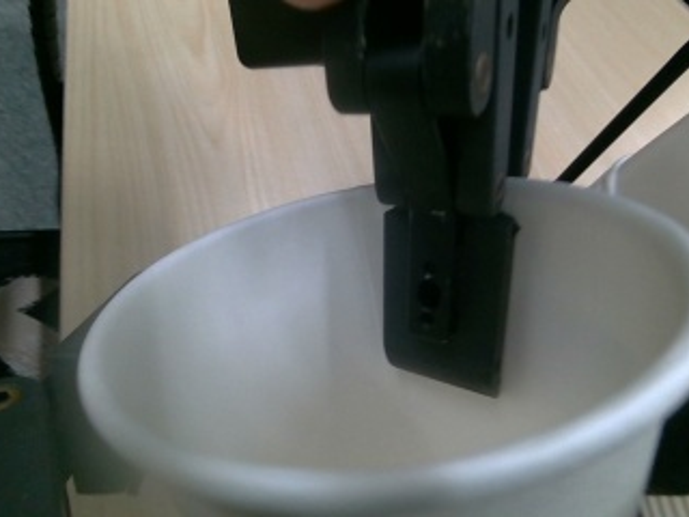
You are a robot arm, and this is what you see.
**What's the distance from my viewpoint to point <360, 136>? Tell me briefly.**
The camera is 27.0 cm from point <360, 136>.

**How far from the camera would you say the cup at <298, 356> is? Tell me briefly.**
Roughly 9.5 cm from the viewpoint.

**How far away from the viewer does point <278, 102> sit? Tell me briefly.**
Maybe 27.0 cm.

**how far away is point <291, 274> from the camera in this shot
Tell me briefly.**
Around 9.5 cm.

**Out of point <491, 203> and point <679, 216>, which is closer in? Tell me briefly.**
Pretty sure it's point <491, 203>.

**In this picture, how far from the camera is point <225, 121>? Tell me briefly.**
Roughly 25.0 cm from the viewpoint.

**Tell me how far into the scene point <472, 306> sits, measured from the camera. Tell me briefly.**
Estimated at 8.0 cm.

